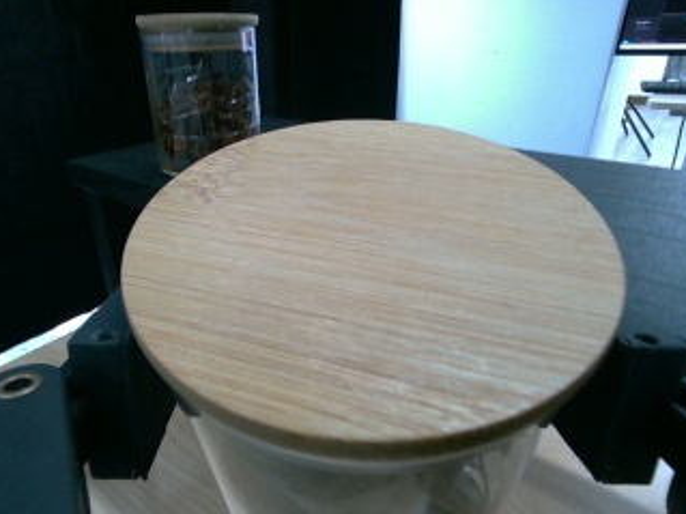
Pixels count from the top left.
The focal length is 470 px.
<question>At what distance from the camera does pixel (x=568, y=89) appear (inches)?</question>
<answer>Depth: 62.3 in.</answer>
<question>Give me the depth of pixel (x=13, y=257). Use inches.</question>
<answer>I'd say 42.7 in.</answer>
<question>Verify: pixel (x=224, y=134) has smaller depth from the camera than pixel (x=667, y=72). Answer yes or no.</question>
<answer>Yes</answer>
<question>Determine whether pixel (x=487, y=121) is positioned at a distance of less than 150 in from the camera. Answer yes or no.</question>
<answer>Yes</answer>
